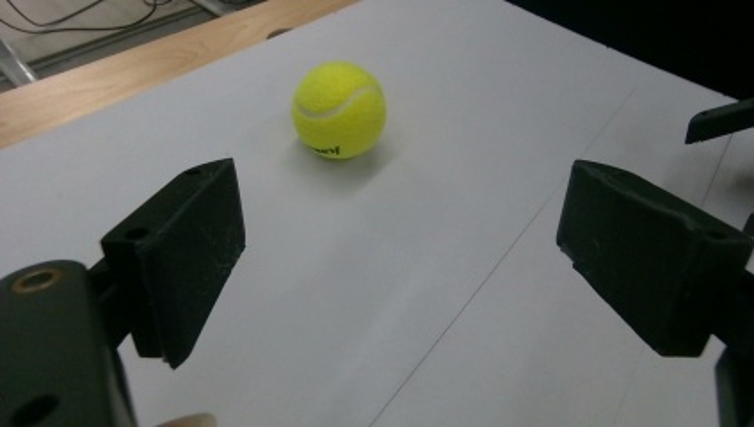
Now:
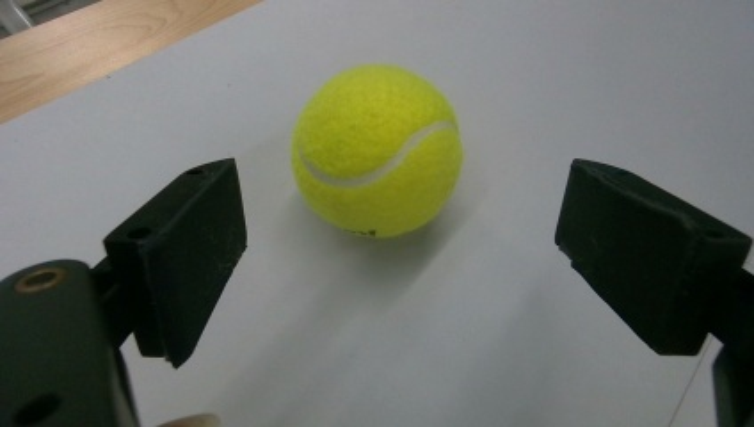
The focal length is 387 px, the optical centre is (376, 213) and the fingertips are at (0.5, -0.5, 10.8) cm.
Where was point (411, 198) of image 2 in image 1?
[357, 124]
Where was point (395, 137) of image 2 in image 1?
[347, 91]
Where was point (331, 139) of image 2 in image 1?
[314, 93]
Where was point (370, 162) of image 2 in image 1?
[334, 103]
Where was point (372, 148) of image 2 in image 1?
[335, 96]
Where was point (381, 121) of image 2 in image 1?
[339, 83]
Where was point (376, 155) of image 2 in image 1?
[337, 99]
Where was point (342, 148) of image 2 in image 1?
[320, 97]
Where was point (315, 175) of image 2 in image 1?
[305, 114]
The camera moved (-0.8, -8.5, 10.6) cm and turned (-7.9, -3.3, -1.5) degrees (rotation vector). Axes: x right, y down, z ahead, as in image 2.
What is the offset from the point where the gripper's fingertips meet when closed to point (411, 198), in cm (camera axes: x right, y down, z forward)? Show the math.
Same point in image 1: (357, 124)
Lens distortion: small
Corrected for the turn = (357, 124) rotated by (7.9, 3.3, 1.5) degrees = (382, 66)
Disparity in y = 66 − 198 = -132 px
Pixels from centre = 66 − 213 = -147 px
Depth = (focal length × move down − pixels from centre × move ahead) / disparity = (387 × (-8.5) − (-147) × 10.6) / (-132) = (-3289.5 − (-1558.2)) / (-132) = -1731.3 / (-132) = 13.1 cm
Right of the camera = (x − centre x) × depth / focal length = (411 − 376) × 13.1 / 387 = 1.2 cm
Down from the camera = (y − centre y) × depth / focal length = (198 − 213) × 13.1 / 387 = -0.5 cm
From the fingertips = (right, down, depth) − fingertips = (1.2, -0.5, 13.1) − (0.5, -0.5, 10.8) = (0.7, 0.0, 2.3) cm
Between the fingers? no
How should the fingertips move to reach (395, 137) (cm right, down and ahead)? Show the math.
Same point in image 1: (347, 91)
Lens distortion: small
Corrected for the turn = (347, 91) rotated by (7.9, 3.3, 1.5) degrees = (372, 29)
Disparity in y = 29 − 137 = -108 px
Pixels from centre = 29 − 213 = -184 px
Depth = (focal length × move down − pixels from centre × move ahead) / disparity = (387 × (-8.5) − (-184) × 10.6) / (-108) = (-3289.5 − (-1950.4)) / (-108) = -1339.1 / (-108) = 12.4 cm
Right of the camera = (x − centre x) × depth / focal length = (395 − 376) × 12.4 / 387 = 0.6 cm
Down from the camera = (y − centre y) × depth / focal length = (137 − 213) × 12.4 / 387 = -2.4 cm
From the fingertips = (right, down, depth) − fingertips = (0.6, -2.4, 12.4) − (0.5, -0.5, 10.8) = (0.1, -1.9, 1.6) cm
Between the fingers? no
